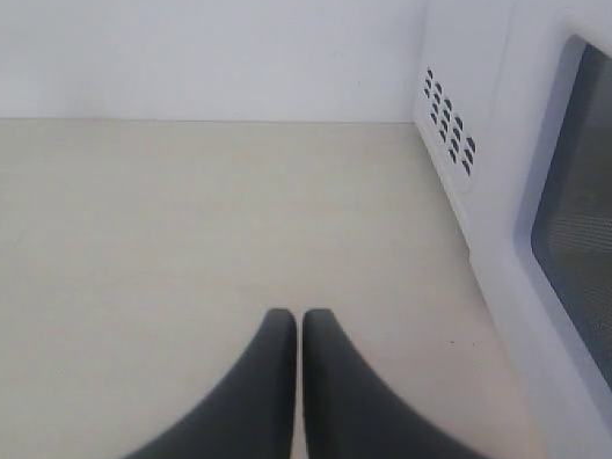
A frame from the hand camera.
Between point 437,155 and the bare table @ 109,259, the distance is 12.2 in.
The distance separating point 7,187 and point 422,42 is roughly 17.8 in.
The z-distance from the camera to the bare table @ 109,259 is 18.1 in.
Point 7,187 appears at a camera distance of 21.6 in.
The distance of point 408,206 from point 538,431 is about 9.7 in.
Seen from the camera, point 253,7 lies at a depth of 23.7 in.
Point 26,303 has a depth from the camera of 16.4 in.
